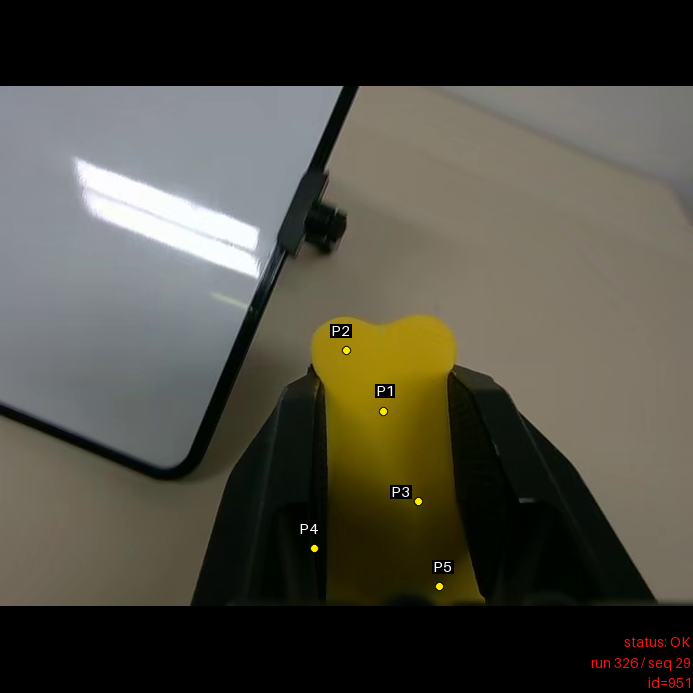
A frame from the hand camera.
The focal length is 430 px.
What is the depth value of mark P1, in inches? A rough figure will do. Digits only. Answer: 3
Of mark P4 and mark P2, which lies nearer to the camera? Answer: mark P4
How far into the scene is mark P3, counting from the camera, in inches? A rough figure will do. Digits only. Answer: 3
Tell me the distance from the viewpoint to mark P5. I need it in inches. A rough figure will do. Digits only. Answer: 3
